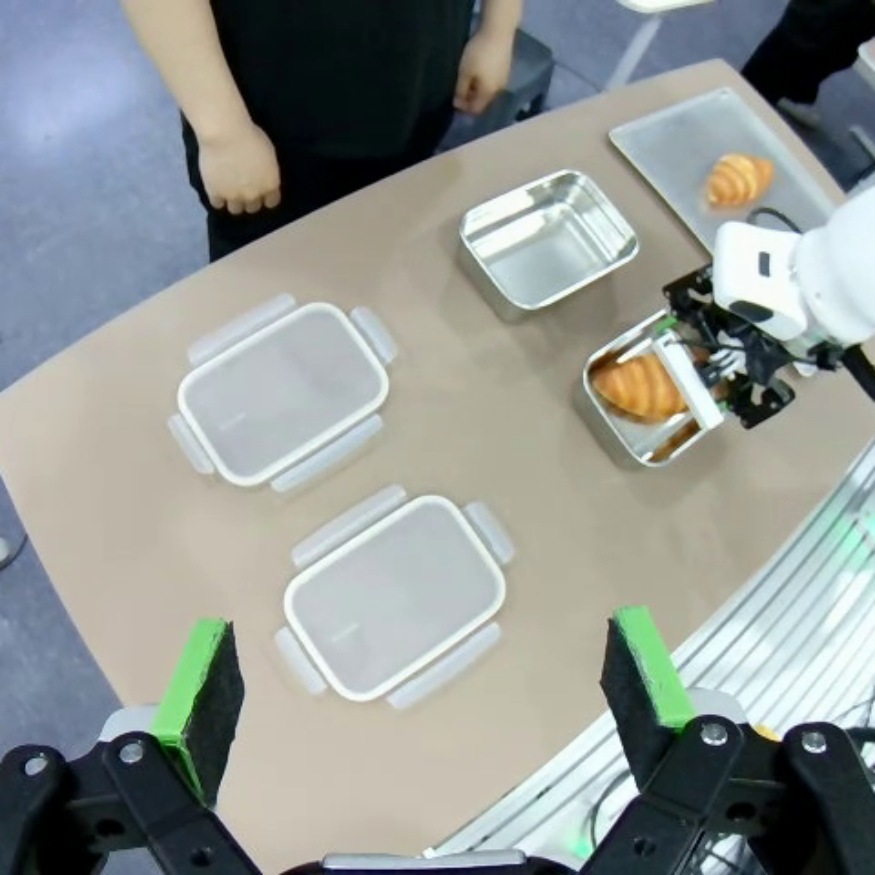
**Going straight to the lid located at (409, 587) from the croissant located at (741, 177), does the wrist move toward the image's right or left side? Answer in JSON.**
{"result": "left"}

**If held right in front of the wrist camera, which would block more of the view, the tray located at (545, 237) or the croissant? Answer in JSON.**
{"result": "the tray"}

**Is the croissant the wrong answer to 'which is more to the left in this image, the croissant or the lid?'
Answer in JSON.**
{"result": "yes"}

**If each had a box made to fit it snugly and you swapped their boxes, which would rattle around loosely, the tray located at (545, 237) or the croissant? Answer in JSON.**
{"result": "the croissant"}

